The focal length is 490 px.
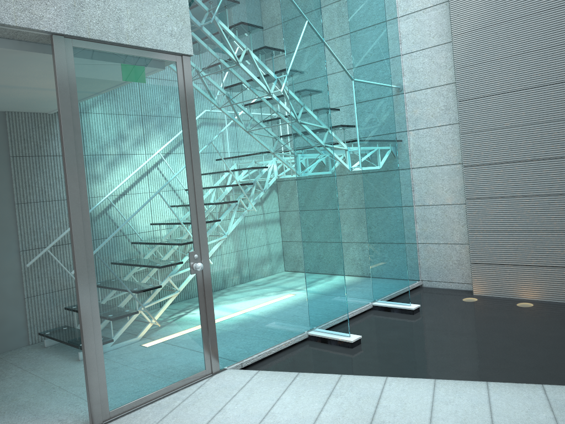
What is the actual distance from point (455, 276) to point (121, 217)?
11.7 ft

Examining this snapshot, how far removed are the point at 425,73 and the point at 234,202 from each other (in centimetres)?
280

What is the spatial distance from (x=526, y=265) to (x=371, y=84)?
214 centimetres

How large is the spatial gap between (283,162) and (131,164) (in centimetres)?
129

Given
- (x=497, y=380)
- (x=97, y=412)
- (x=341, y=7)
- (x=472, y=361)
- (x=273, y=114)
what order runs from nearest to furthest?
1. (x=97, y=412)
2. (x=497, y=380)
3. (x=472, y=361)
4. (x=273, y=114)
5. (x=341, y=7)

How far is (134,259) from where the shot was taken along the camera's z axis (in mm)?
2777

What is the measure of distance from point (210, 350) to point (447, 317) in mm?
2067

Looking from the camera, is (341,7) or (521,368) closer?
(521,368)

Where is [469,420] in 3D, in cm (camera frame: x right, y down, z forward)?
(87, 105, 227)

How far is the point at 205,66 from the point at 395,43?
105 inches

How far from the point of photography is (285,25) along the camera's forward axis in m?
3.80

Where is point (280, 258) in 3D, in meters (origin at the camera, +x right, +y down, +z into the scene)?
(-0.02, 0.48, 3.66)

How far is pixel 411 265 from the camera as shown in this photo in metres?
5.15

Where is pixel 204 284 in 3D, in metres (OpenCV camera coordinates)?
(-0.50, 0.57, 3.12)

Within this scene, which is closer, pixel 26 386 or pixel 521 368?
pixel 521 368

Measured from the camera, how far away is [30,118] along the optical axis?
4.28 meters

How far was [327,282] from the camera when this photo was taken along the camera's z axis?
3721 mm

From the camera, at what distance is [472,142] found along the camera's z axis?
4.60 m

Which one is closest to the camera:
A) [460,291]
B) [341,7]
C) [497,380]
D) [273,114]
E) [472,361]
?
[497,380]

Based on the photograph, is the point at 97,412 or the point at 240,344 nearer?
the point at 97,412

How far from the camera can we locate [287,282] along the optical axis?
3711mm

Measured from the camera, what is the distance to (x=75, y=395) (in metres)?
3.00

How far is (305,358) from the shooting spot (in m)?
3.45
